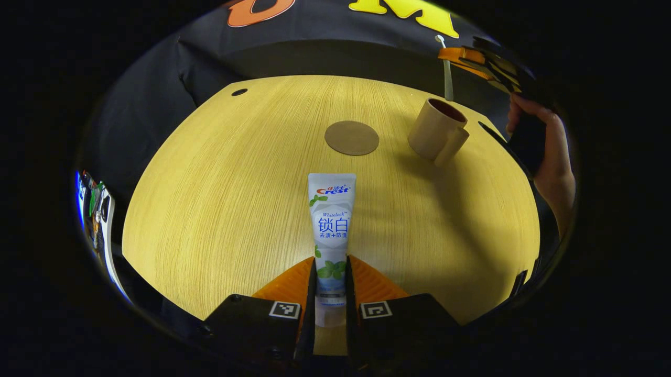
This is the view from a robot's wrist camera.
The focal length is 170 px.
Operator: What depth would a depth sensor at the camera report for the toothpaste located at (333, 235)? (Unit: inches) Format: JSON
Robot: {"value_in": 4.7}
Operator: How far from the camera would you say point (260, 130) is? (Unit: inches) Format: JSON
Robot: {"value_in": 10.3}
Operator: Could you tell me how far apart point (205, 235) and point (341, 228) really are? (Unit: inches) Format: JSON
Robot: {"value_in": 7.2}
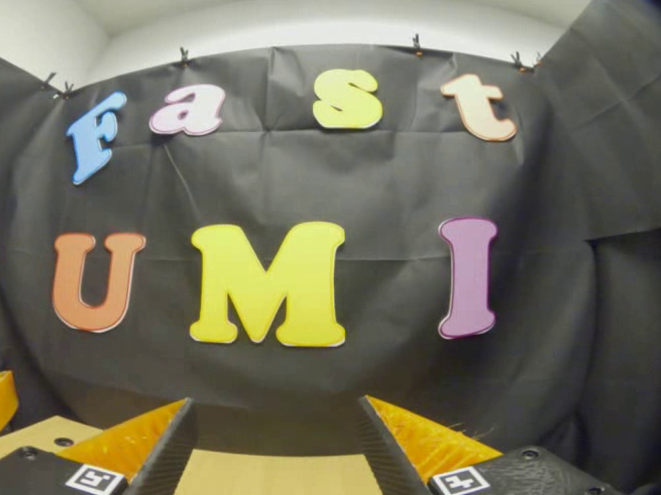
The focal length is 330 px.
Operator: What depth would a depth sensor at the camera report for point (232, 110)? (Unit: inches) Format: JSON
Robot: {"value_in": 32.6}
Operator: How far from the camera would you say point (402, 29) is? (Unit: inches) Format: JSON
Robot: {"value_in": 41.8}
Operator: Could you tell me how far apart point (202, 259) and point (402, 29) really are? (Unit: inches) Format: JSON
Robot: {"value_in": 52.0}
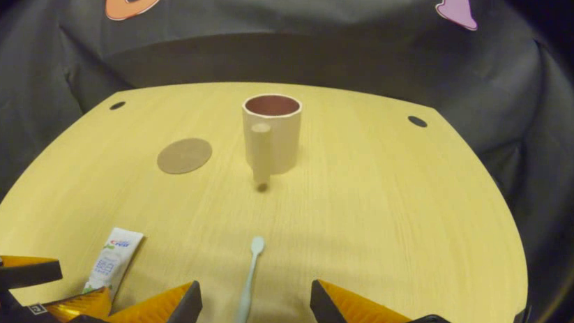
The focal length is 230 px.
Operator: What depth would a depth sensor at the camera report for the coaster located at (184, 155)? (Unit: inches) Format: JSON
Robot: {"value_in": 13.1}
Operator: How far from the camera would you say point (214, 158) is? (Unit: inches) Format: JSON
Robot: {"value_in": 13.0}
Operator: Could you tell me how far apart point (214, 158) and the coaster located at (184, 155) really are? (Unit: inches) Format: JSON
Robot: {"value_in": 2.1}
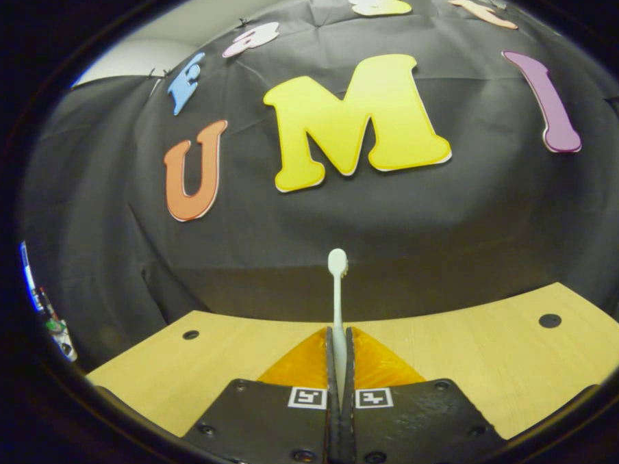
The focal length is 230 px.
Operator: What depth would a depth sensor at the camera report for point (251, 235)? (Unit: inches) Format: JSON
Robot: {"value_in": 19.9}
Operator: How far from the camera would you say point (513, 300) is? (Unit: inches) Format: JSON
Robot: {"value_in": 11.4}
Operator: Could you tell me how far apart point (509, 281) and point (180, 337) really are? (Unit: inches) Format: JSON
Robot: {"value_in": 32.0}
